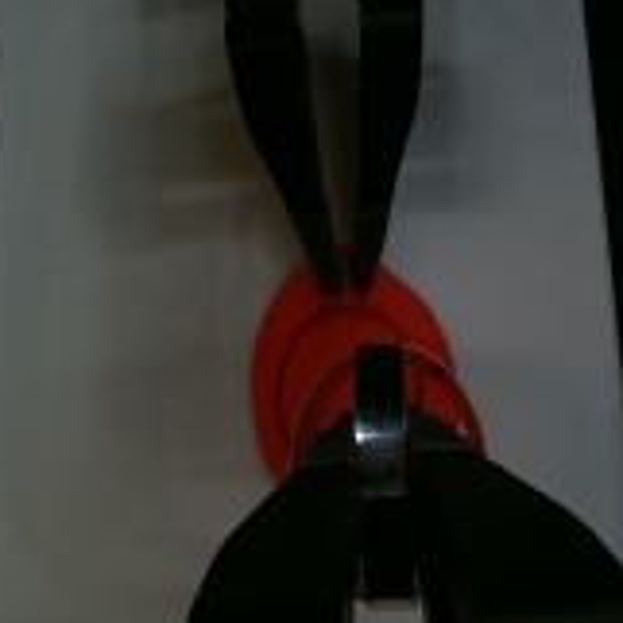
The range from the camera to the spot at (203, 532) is 24 centimeters.
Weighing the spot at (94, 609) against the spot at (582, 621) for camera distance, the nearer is the spot at (582, 621).
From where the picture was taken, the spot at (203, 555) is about 24 centimeters away.
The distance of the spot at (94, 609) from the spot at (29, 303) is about 10 centimeters.
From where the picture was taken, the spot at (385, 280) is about 24 centimeters away.
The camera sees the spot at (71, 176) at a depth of 28 centimeters.
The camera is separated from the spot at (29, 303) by 27 centimeters.
